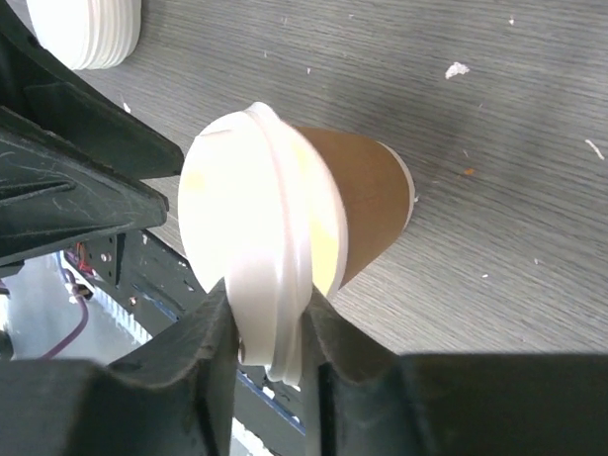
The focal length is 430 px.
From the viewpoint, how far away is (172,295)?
0.379 m

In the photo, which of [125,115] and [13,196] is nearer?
[13,196]

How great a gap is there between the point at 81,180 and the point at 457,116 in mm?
163

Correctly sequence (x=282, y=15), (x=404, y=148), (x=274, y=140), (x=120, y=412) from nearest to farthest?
1. (x=120, y=412)
2. (x=274, y=140)
3. (x=404, y=148)
4. (x=282, y=15)

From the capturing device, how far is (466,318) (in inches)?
8.65

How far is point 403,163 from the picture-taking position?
8.60 inches

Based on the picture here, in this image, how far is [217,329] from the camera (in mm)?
94

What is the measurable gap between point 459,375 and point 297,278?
0.292ft

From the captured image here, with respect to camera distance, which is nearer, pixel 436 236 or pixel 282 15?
pixel 436 236

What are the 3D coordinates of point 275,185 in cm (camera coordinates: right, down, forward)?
(-0.8, -1.2, 12.3)

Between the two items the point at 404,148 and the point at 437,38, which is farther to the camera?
the point at 404,148

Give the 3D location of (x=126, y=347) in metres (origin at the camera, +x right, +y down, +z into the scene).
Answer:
(-0.197, 0.132, 0.457)

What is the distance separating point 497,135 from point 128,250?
0.346 meters

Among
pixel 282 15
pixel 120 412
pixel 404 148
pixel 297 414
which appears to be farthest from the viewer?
pixel 297 414

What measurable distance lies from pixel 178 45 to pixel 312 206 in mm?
228

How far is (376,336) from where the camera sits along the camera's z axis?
25.5 centimetres

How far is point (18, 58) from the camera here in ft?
0.543

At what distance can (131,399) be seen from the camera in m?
0.043

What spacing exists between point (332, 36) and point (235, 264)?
0.531 feet

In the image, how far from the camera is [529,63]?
0.180m

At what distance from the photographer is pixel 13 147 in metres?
0.143

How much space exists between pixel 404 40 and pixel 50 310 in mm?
594

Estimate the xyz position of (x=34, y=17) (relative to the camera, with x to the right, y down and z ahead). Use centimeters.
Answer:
(-21.1, -16.5, 32.1)
